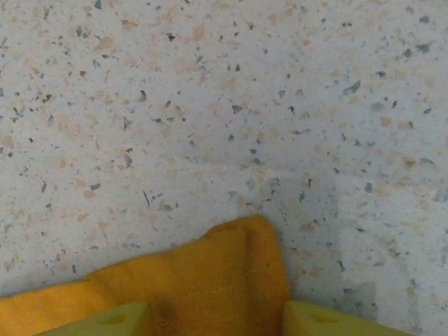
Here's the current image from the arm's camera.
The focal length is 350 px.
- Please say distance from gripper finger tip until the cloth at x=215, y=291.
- 0.7 centimetres
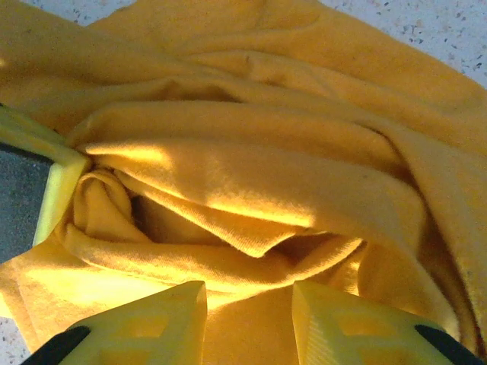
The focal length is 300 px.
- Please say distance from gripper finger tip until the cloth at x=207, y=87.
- 8.4 centimetres
